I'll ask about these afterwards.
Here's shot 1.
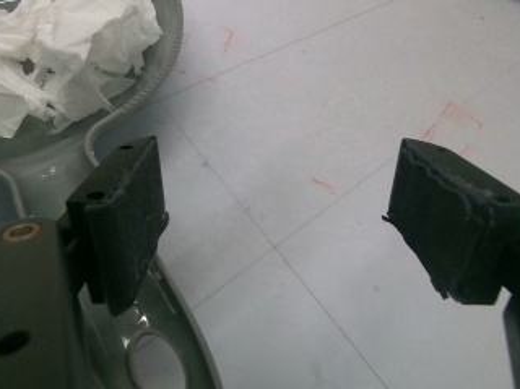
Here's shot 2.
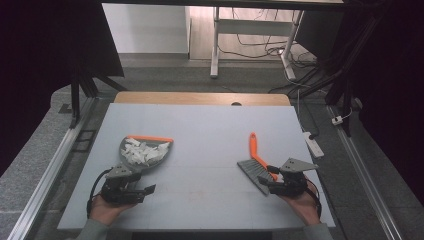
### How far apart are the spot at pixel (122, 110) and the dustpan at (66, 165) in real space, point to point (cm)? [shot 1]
3

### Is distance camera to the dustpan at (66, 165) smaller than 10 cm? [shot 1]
no

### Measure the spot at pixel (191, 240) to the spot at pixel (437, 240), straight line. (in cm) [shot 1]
9

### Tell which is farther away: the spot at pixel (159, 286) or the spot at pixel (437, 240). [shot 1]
spot at pixel (159, 286)

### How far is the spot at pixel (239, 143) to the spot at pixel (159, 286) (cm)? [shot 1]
8

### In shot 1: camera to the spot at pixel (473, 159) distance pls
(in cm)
20

